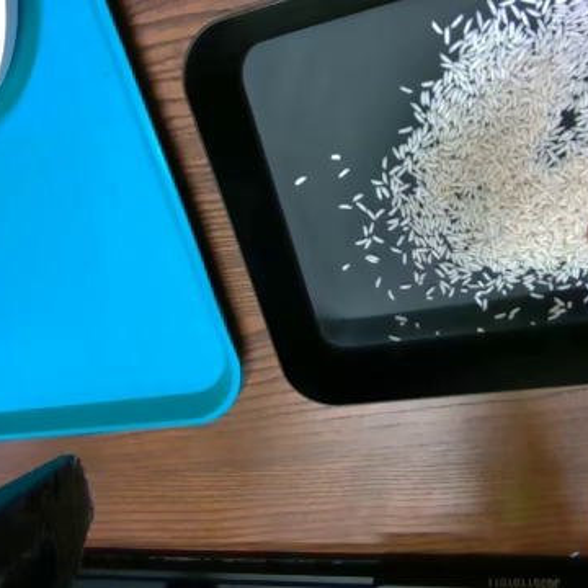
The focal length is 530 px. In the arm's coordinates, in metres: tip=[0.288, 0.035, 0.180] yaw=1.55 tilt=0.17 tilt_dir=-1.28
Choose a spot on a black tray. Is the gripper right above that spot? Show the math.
Black tray: at (273, 138)
Where the gripper would land: (405, 189)
Error right in the image: about -0.065 m
Error up in the image: about 0.022 m
Image right, in the arm's axes = (cos(yaw), sin(yaw)) = (cos(1.55), sin(1.55)) = (0.021, 1.000)
Image up, in the arm's axes = (-sin(yaw), cos(yaw)) = (-1.000, 0.021)
Move = error right * image right + error up * image up = -0.065 * (0.021, 1.000) + 0.022 * (-1.000, 0.021) = (-0.023, -0.065) m
Target = tip + move = (0.288, 0.035) + (-0.023, -0.065) = (0.265, -0.030) m
Distance to move = sqrt((-0.023)^2 + (-0.065)^2) = 0.069 m
Lined up (within 0.02 m)? 0.069 >= 0.02, so no
